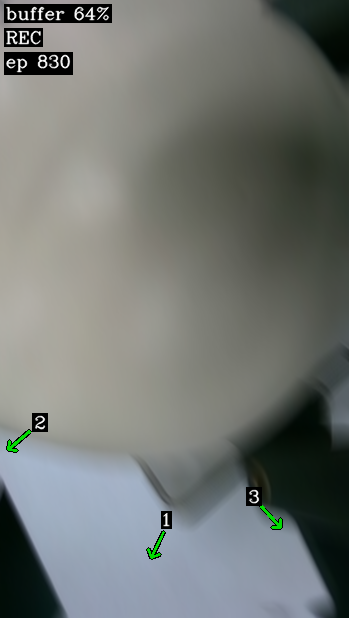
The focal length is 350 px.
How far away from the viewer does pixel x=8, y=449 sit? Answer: 36.8 cm
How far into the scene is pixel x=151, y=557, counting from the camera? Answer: 25.8 cm
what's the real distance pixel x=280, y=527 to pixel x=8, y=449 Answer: 29.1 cm
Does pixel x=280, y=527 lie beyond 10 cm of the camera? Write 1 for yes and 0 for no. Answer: 1
